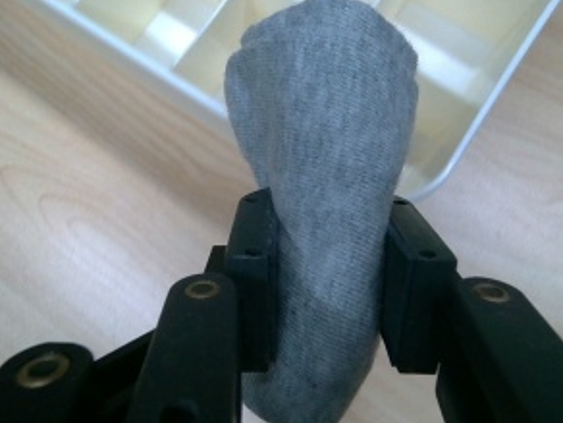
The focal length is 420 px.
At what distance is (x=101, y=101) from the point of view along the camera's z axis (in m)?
0.234

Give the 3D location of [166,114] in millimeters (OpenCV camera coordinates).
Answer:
(-63, -53, 229)

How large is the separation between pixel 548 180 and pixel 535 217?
0.021m

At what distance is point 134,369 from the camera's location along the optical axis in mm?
66

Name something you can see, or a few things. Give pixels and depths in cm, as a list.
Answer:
- rolled grey sock [322, 163]: 7.7 cm

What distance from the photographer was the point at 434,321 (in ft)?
0.249

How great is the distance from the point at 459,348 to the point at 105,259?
7.66 inches

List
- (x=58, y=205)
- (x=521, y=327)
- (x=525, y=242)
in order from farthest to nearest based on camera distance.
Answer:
(x=58, y=205) > (x=525, y=242) > (x=521, y=327)

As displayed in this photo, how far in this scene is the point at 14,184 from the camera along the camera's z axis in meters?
0.230

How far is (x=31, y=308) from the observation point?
218 millimetres

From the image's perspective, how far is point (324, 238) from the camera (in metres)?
0.081

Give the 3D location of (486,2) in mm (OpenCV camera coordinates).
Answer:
(101, -102, 202)

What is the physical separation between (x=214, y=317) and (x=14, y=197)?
0.215 m

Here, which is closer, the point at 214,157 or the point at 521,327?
the point at 521,327

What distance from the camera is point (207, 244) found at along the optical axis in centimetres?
21.6

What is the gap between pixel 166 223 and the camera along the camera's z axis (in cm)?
22.0

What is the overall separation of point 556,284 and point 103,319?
8.88 inches

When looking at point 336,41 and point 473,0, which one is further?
point 473,0
